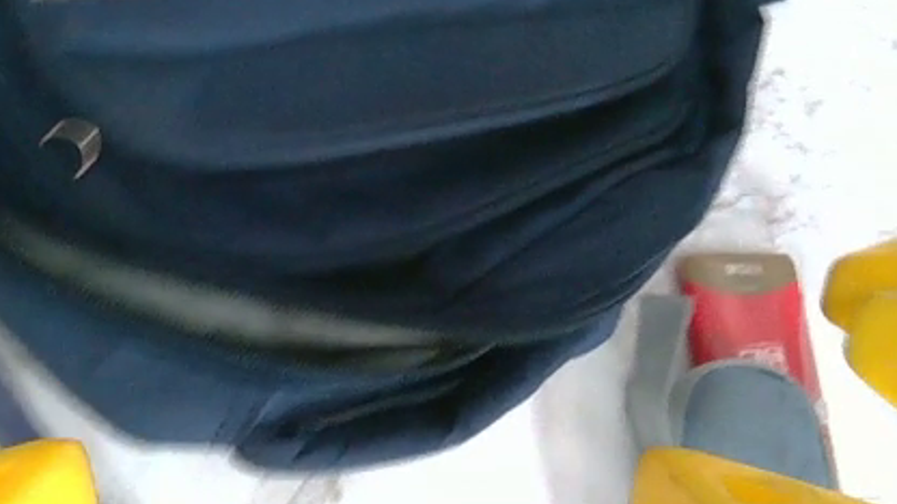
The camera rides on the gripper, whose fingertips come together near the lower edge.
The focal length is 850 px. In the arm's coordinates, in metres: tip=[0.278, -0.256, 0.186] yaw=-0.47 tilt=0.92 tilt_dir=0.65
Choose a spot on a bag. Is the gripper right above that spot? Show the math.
Bag: pixel (359, 37)
Where the gripper would land: (62, 475)
Offset right in the picture ≈ 0.054 m
Offset up in the picture ≈ 0.119 m
Picture right, in the arm's axes = (cos(yaw), sin(yaw)) = (cos(-0.47), sin(-0.47)) = (0.892, -0.453)
Picture up, in the arm's axes = (-sin(yaw), cos(yaw)) = (0.453, 0.892)
Move = offset right × picture right + offset up × picture up = 0.054 × (0.892, -0.453) + 0.119 × (0.453, 0.892) = (0.102, 0.082) m
Goal = tip + move = (0.278, -0.256) + (0.102, 0.082) = (0.380, -0.174) m
Length of the move = √(0.102² + 0.082²) = 0.131 m
Lined up (within 0.02 m)? 0.131 ≥ 0.02, so no
